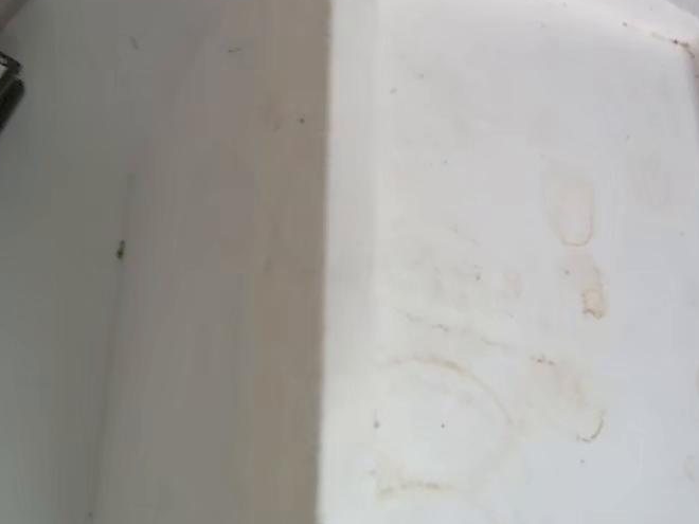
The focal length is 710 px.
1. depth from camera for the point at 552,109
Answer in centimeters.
The point at 552,109 sits about 24.1 centimeters away.
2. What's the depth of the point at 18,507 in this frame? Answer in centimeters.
It's about 36.4 centimeters away.
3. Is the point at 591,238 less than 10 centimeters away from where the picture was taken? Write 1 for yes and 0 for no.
0
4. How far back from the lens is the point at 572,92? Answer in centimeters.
24.8 centimeters from the camera.
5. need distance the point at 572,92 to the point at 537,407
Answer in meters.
It comes to 0.103 meters.
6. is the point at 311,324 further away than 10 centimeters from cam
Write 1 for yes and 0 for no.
1
